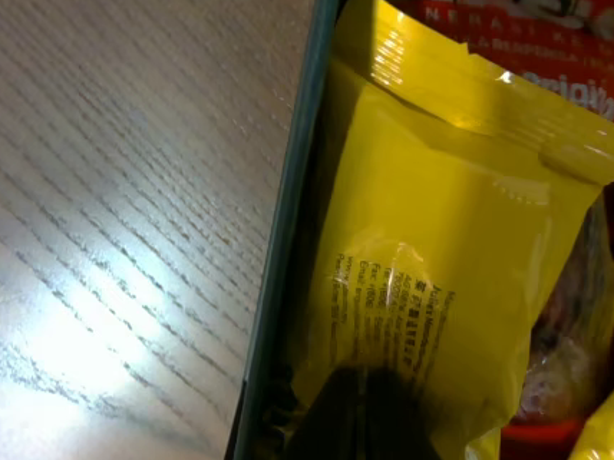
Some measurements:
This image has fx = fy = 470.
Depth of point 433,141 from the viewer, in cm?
Roughly 8.4 cm.
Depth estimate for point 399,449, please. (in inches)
Estimated at 2.4 in.
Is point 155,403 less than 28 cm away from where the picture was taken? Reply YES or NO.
YES
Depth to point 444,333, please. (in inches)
Approximately 3.3 in.
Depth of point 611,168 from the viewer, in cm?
I'd say 8.6 cm.
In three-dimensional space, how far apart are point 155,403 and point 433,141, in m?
Estimated: 0.139 m.
